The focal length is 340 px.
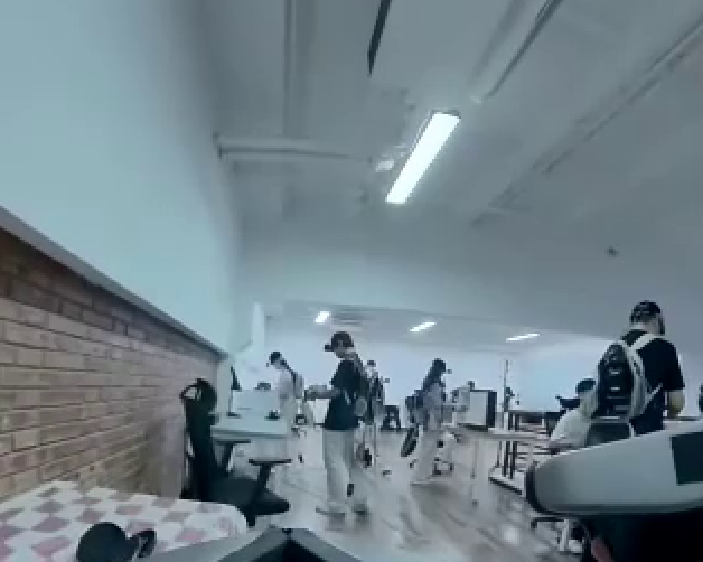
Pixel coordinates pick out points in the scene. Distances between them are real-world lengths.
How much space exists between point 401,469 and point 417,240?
3.089m

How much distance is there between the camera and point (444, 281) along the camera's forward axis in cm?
413.1

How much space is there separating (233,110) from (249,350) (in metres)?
2.623

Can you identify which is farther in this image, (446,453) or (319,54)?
(446,453)

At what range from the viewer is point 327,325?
495.0 centimetres

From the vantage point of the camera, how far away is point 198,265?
6.544ft

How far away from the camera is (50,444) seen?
26.58 inches

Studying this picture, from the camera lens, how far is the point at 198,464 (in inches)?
57.02

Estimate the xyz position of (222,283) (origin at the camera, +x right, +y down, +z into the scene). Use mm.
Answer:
(-1116, -9, 2845)

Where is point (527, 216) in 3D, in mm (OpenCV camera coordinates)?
(2184, -859, 4231)

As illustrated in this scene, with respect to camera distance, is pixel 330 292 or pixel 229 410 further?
pixel 330 292

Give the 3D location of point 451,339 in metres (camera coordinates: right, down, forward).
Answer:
(1.551, 0.855, 5.207)

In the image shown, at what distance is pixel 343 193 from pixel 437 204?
3.926 feet

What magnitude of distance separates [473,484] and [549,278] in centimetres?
280.6

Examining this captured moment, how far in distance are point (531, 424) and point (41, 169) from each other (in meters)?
5.068

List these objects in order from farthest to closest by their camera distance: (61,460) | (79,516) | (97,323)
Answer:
(97,323), (61,460), (79,516)

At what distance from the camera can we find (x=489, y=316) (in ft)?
13.596

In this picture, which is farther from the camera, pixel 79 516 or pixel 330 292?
pixel 330 292

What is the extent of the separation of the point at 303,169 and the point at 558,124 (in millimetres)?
2220

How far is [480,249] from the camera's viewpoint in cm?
432.4

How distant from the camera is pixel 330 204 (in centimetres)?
383.2

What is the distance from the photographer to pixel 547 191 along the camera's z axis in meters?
3.693

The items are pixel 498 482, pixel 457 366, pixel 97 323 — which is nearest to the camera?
pixel 97 323
